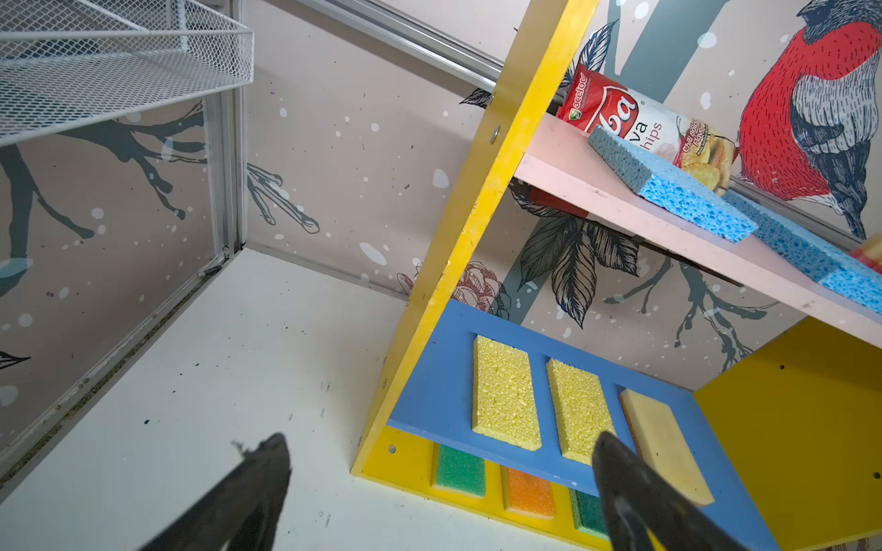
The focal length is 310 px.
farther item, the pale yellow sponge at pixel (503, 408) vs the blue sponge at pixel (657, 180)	The pale yellow sponge.
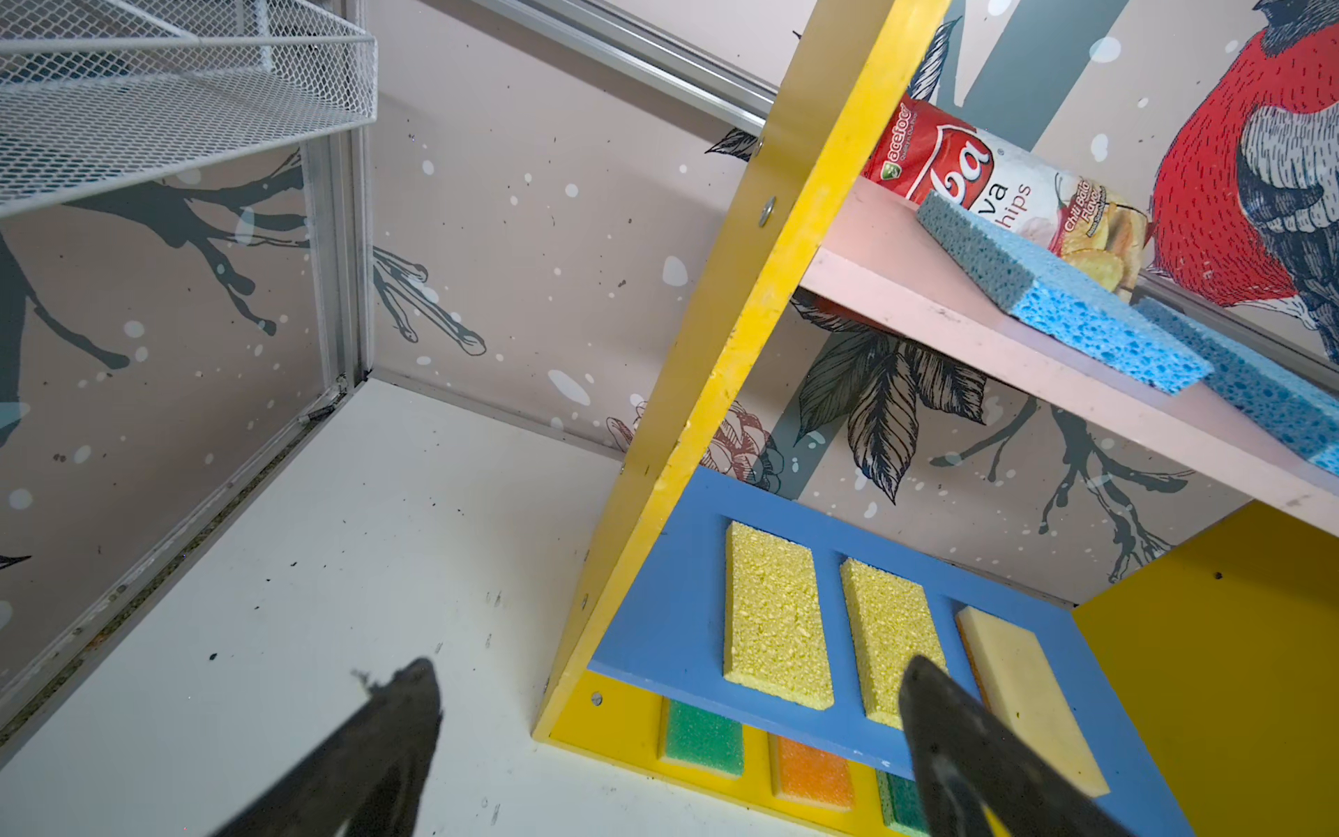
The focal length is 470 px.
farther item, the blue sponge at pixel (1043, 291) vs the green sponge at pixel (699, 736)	The green sponge.
